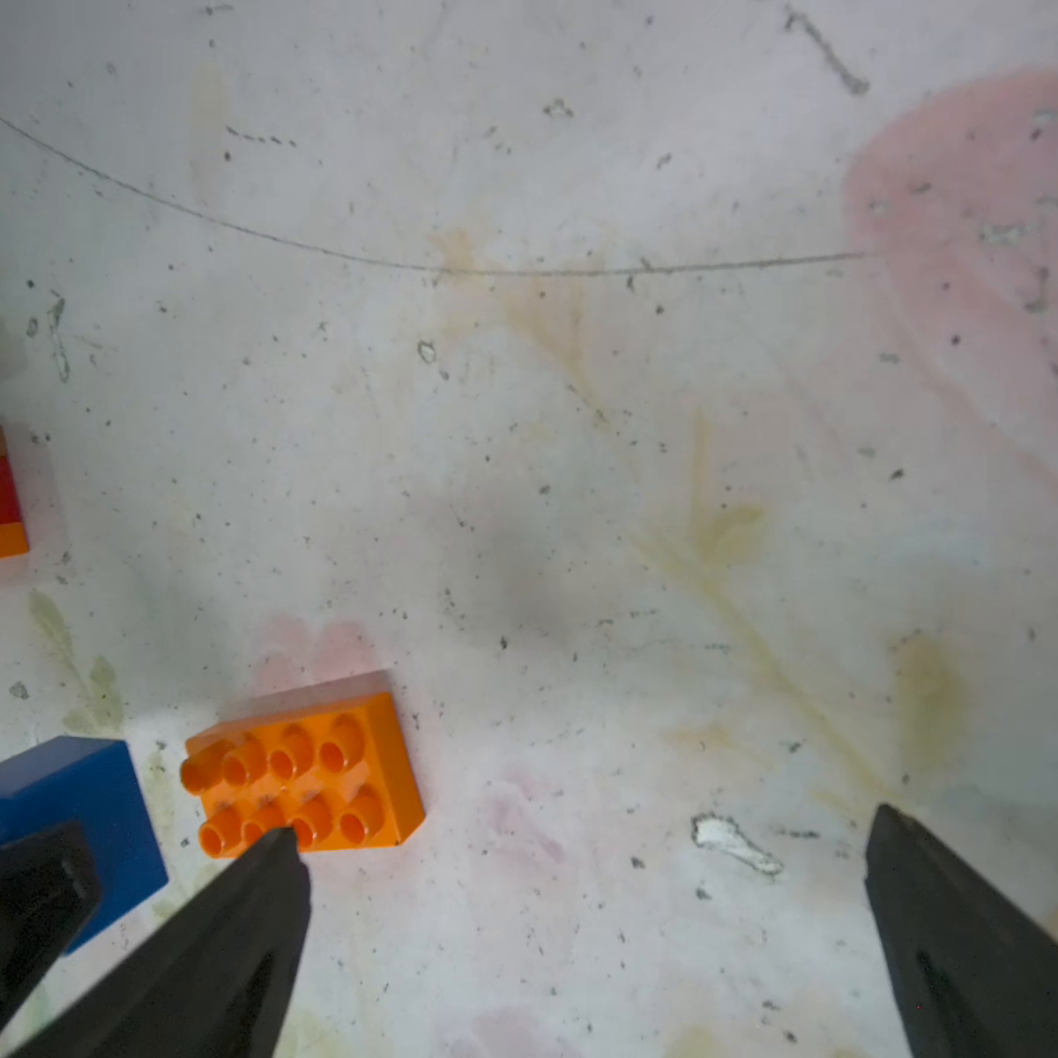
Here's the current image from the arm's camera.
Question: Verify: width of the orange brick located at (306, 769) > 80 mm?
Answer: No

Question: i need the depth for the orange brick located at (306, 769)
[millimeters] A rough figure will do. Reply in plain English.
Answer: The z-distance from the camera to the orange brick located at (306, 769) is 142 mm.

Question: Find the depth of the small blue lego brick located at (71, 777). [millimeters] A rough figure will do. Reply in plain English.
Answer: The small blue lego brick located at (71, 777) has a depth from the camera of 118 mm.

